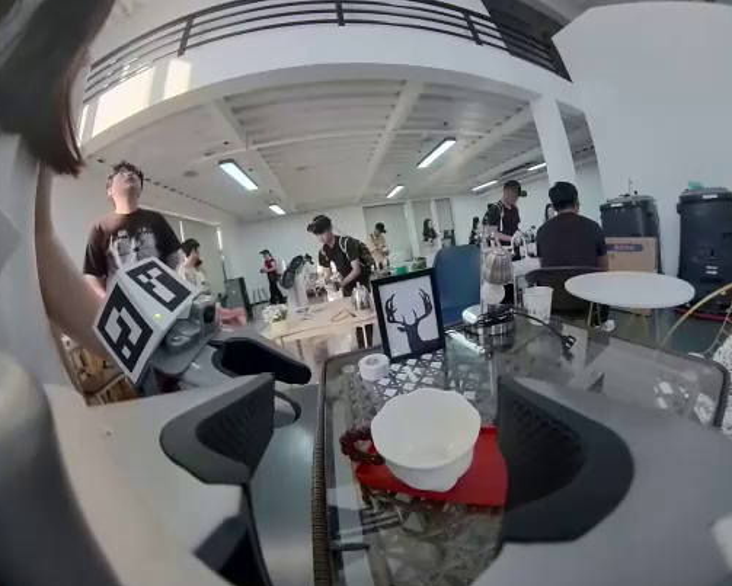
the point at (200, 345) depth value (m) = 0.18
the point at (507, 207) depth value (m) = 2.14
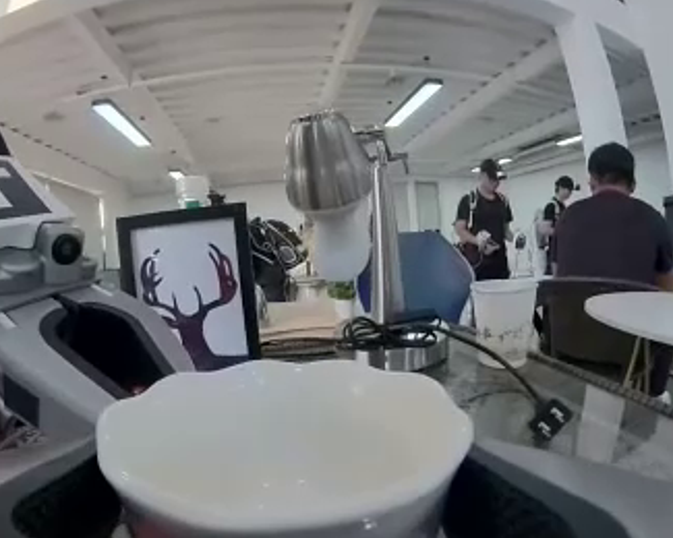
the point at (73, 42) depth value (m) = 1.63
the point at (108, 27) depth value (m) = 1.64
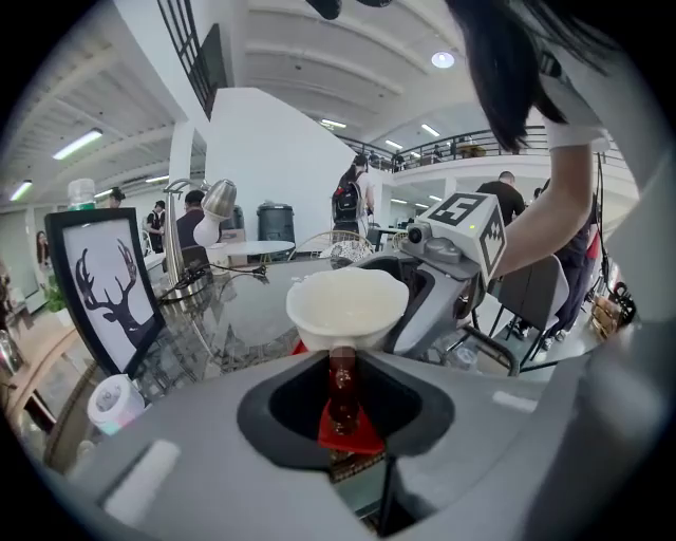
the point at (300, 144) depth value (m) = 2.64
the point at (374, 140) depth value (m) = 4.20
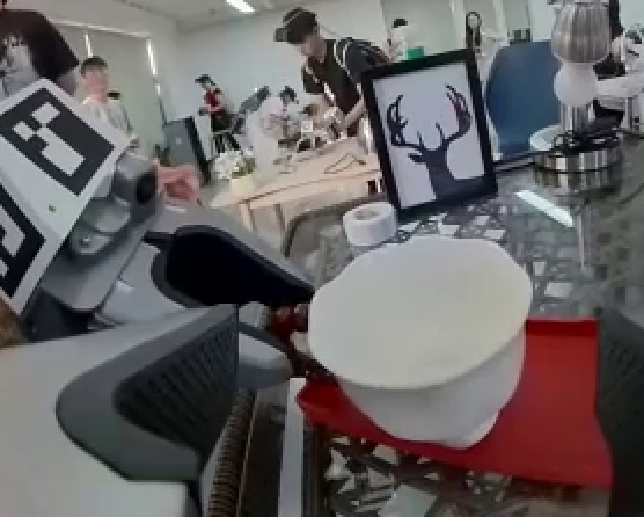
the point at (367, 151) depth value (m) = 1.53
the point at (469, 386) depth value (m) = 0.13
